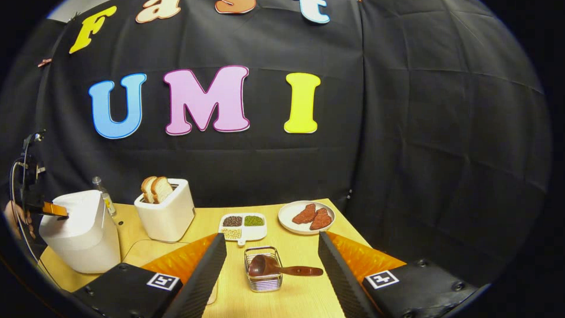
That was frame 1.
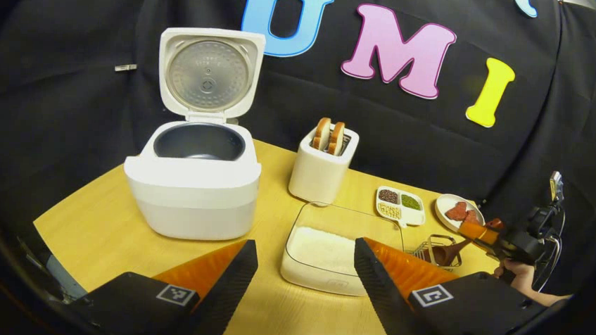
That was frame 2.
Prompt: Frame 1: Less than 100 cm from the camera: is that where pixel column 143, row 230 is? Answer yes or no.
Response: yes

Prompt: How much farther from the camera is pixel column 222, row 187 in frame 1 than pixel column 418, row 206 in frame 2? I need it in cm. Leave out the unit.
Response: 18.5

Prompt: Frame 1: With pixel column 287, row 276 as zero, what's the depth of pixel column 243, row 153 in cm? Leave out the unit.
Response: 40.4

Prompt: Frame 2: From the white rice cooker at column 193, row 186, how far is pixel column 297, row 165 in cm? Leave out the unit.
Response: 29.4

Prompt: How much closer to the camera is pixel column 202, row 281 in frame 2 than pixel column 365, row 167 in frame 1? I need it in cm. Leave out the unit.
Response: 81.3

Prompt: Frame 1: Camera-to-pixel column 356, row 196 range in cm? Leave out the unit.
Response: 95.5

